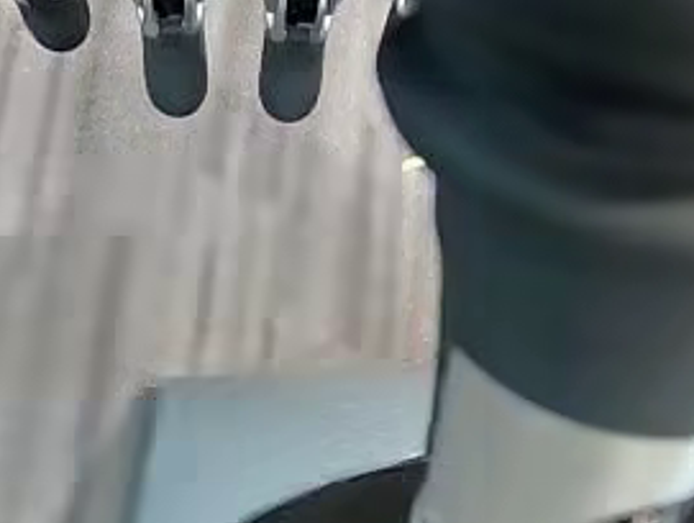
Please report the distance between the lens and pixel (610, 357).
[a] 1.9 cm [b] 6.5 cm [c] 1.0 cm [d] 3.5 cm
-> b
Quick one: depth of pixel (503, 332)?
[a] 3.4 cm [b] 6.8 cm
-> b
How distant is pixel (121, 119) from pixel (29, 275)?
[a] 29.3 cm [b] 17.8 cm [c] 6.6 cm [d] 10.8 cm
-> b
